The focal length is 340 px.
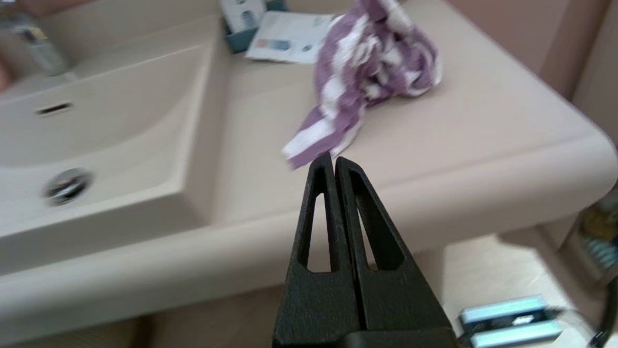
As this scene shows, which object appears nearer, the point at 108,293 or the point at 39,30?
the point at 108,293

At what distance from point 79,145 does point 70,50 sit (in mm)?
167

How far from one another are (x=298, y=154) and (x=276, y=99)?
0.463 ft

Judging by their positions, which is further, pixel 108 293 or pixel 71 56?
pixel 71 56

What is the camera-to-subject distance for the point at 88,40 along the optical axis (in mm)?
608

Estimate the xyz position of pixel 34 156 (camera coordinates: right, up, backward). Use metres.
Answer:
(-0.502, 0.032, -0.620)

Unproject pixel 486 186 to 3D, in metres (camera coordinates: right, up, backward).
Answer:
(0.156, -0.011, -0.296)

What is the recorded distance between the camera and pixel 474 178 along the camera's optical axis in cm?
29.9

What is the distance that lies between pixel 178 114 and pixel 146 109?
0.057 metres

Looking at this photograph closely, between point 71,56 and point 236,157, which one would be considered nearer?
point 236,157

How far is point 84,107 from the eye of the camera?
575 millimetres

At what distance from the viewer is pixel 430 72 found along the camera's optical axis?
1.212ft

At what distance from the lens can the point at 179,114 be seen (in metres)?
0.558

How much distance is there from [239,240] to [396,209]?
5.87 inches

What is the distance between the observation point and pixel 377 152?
353 millimetres

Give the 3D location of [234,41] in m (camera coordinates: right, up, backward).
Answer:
(-0.124, 0.220, -0.570)

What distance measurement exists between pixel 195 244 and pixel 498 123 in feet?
1.058

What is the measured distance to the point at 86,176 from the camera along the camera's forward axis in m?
0.564

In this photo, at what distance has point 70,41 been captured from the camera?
1.977 ft

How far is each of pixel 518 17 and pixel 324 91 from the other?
19.01 inches

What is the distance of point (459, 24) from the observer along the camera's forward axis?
47.4 centimetres
